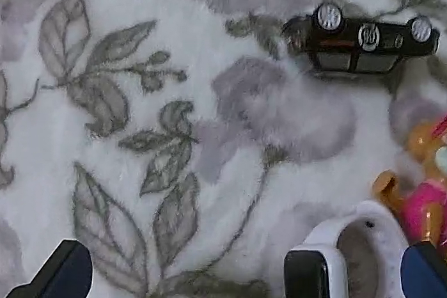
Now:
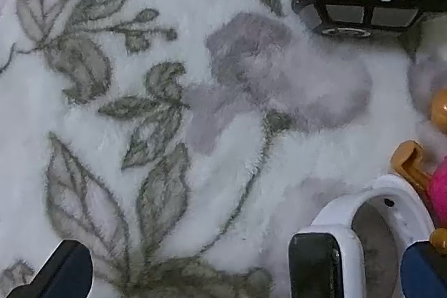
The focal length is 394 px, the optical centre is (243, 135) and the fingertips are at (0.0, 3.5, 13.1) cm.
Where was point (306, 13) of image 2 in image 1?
[300, 58]
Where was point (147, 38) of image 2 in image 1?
[160, 78]
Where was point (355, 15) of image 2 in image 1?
[343, 61]
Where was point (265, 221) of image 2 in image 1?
[263, 240]
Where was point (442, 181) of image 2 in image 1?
[415, 206]
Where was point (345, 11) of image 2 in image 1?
[333, 58]
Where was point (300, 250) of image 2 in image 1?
[293, 265]
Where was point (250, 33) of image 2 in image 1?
[251, 75]
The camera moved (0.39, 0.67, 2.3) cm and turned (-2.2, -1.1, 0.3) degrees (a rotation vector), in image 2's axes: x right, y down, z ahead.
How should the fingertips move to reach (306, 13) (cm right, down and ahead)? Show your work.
In image 1: (300, 58)
Lens distortion: too large to triangulate
Depth by eye ≈ 14.1 cm
Right of the camera ≈ 2.4 cm
Down from the camera ≈ -4.6 cm
Offset = (right, down, depth) − fingertips = (2.4, -4.6, 14.1) − (0.0, 3.5, 13.1) = (2.4, -8.1, 1.0) cm
Would the fingertips close on that exact spot? no
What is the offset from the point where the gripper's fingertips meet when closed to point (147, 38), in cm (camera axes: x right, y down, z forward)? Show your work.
In image 1: (160, 78)
Lens distortion: too large to triangulate
Depth by eye ≈ 14.7 cm
Right of the camera ≈ -3.8 cm
Down from the camera ≈ -3.8 cm
Offset = (right, down, depth) − fingertips = (-3.8, -3.8, 14.7) − (0.0, 3.5, 13.1) = (-3.8, -7.3, 1.6) cm
Would the fingertips close on that exact spot? no
